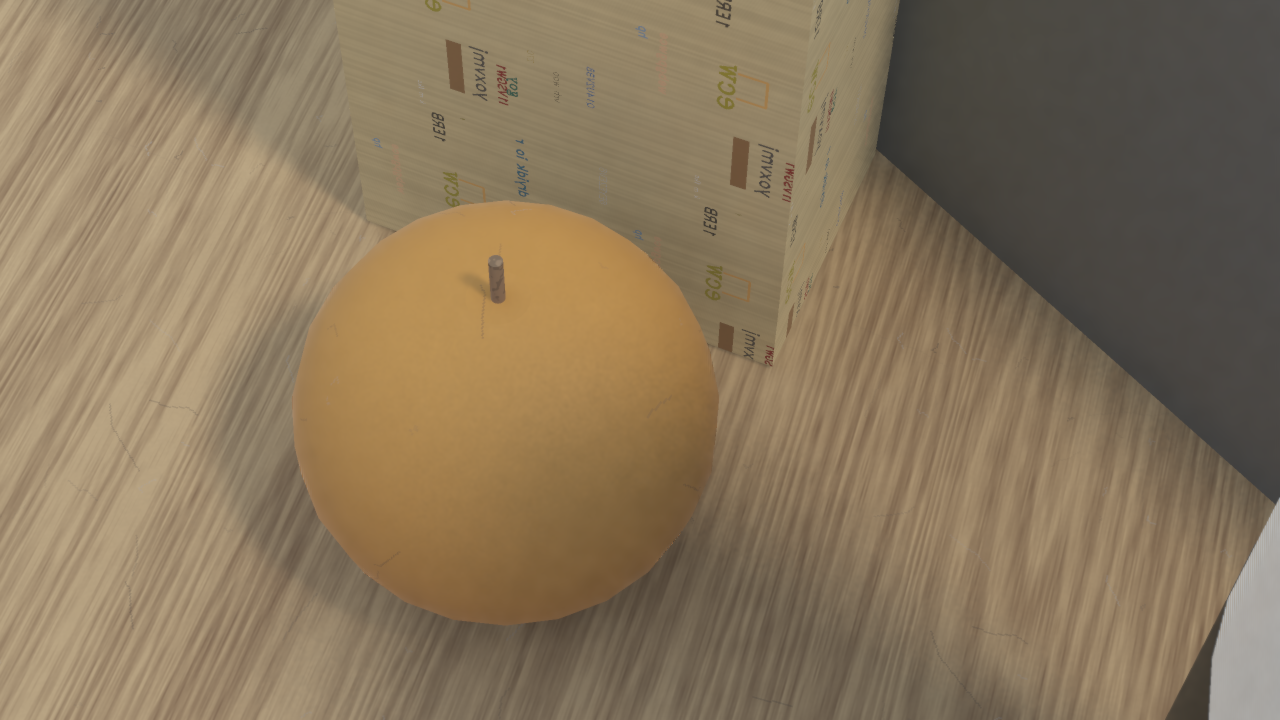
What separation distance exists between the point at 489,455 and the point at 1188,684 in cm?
13.9

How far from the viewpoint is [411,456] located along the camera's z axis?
13.71 inches

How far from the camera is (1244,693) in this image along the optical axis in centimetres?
20.7

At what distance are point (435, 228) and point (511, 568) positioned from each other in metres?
0.06

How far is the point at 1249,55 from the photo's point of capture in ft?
1.16

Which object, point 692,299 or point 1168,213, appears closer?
point 1168,213

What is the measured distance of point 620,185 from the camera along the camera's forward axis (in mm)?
404

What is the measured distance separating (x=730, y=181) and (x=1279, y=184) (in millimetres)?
97

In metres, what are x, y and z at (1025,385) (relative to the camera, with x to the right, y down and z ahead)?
(0.078, 0.005, 0.430)

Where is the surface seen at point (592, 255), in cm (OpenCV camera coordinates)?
(-0.8, -1.8, 36.4)

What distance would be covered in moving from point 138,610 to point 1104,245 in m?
0.20

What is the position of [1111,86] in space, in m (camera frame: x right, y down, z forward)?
(0.086, -0.050, 0.386)

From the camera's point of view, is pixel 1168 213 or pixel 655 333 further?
pixel 1168 213

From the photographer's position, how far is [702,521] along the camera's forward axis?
411mm

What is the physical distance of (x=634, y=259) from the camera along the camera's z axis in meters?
0.37

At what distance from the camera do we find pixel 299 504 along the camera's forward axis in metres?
0.41

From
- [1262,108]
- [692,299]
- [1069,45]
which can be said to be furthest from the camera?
[692,299]

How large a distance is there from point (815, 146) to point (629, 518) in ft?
0.27

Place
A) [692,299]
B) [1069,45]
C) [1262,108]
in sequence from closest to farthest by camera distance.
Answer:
[1262,108]
[1069,45]
[692,299]

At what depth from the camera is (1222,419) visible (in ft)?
1.36

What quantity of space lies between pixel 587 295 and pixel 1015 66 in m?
0.11

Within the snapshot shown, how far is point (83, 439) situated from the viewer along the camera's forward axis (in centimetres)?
42.0

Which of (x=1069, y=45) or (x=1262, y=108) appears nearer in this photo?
(x=1262, y=108)
